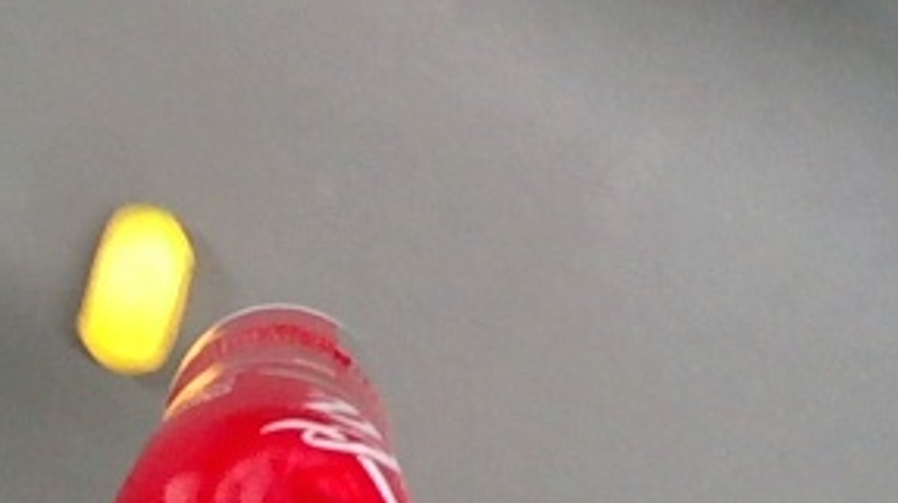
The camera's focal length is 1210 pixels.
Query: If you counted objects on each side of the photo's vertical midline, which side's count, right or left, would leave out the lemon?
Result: Right.
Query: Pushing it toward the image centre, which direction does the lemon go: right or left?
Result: Right.
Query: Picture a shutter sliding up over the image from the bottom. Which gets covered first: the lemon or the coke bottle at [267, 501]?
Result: The coke bottle.
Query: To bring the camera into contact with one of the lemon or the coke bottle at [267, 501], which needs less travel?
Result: The coke bottle.
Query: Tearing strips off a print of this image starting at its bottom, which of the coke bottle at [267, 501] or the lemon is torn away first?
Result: The coke bottle.
